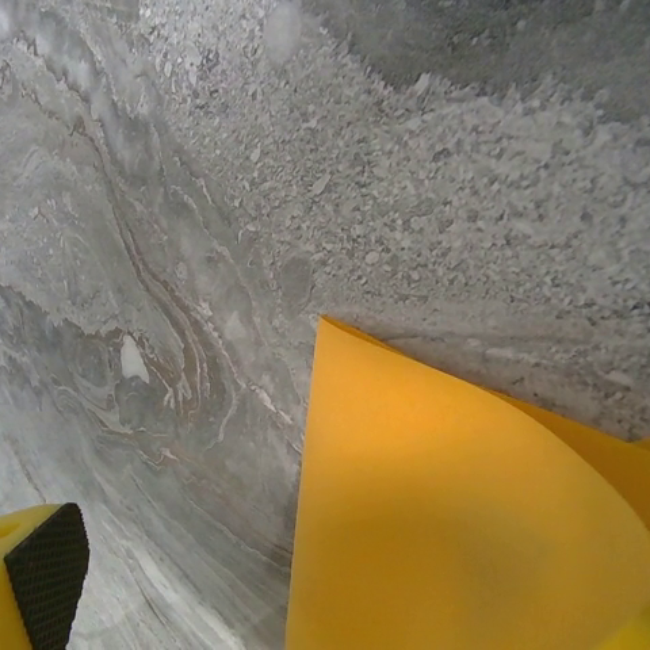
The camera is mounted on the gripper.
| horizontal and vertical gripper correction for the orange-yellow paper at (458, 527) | 3.4 cm to the right, 0.6 cm down. |
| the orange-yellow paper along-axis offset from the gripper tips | 0.6 cm. |
